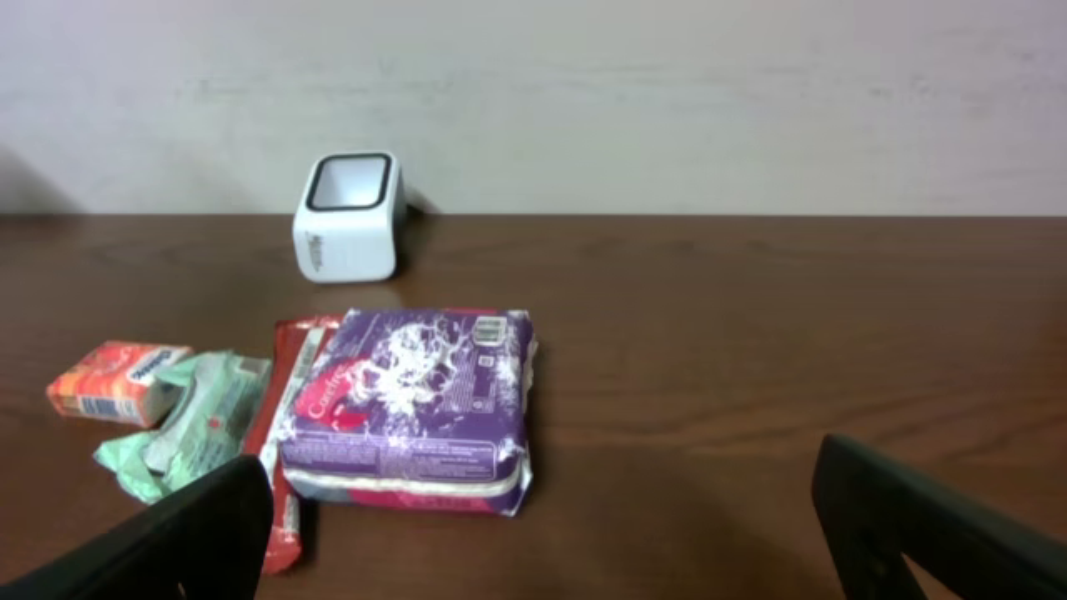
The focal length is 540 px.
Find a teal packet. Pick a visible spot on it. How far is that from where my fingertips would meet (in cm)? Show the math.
Where the fingertips would meet: pixel (527, 496), depth: about 9.5 cm
Teal packet: pixel (157, 459), depth: about 26.8 cm
Ahead = object depth - fingertip depth = 26.8 - 9.5 = 17.3 cm
Right of the fingertips: about -18.5 cm
Down from the fingertips: about 4.6 cm
Straight-line distance = sqrt(ahead^2 + right^2 + down^2) = sqrt(17.3^2 + (-18.5)^2 + 4.6^2) = 25.7 cm
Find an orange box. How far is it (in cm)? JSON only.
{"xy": [105, 390], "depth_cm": 33.1}
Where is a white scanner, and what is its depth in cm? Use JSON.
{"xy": [350, 210], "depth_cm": 46.4}
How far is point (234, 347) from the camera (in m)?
0.41
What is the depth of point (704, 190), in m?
0.58
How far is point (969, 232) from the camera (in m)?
0.53
